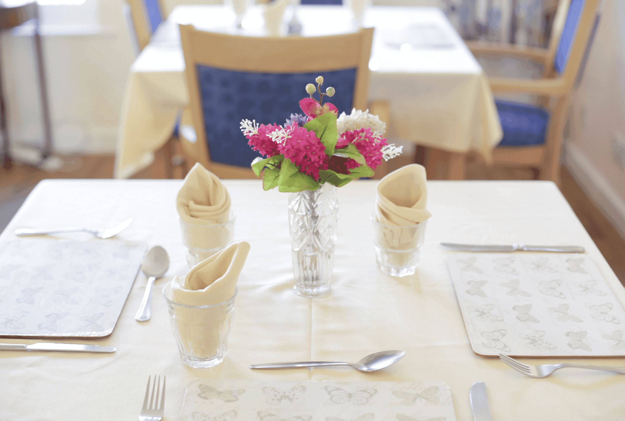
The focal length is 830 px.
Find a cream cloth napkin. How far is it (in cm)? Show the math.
Pixel: (207, 293)
Opposite edges: (189, 349), (233, 243)
Size in pixels = sqrt((233 - 189)**2 + (349 - 243)**2) = 115 px
Physical size ~ 13.4 cm
Distance = focal length * physical size / size in pixels = 830 * 13.4 / 115 = 96.7 cm
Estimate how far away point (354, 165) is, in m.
1.010
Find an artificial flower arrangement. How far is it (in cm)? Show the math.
Pixel: (318, 145)
Opposite edges: (254, 150), (400, 146)
Size in pixels = sqrt((400 - 254)**2 + (150 - 146)**2) = 146 px
Physical size ~ 17.7 cm
Distance = focal length * physical size / size in pixels = 830 * 17.7 / 146 = 100.6 cm
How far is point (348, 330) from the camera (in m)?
1.036
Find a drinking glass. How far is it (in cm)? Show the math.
Pixel: (200, 330)
Opposite edges: (172, 280), (218, 363)
Size in pixels = sqrt((218 - 172)**2 + (363 - 280)**2) = 95 px
Physical size ~ 11.1 cm
Distance = focal length * physical size / size in pixels = 830 * 11.1 / 95 = 97.0 cm
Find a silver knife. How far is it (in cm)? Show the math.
Pixel: (513, 249)
Opposite edges: (440, 245), (584, 250)
Size in pixels = sqrt((584 - 440)**2 + (250 - 245)**2) = 144 px
Physical size ~ 20.8 cm
Distance = focal length * physical size / size in pixels = 830 * 20.8 / 144 = 119.9 cm
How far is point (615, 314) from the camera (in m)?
1.060
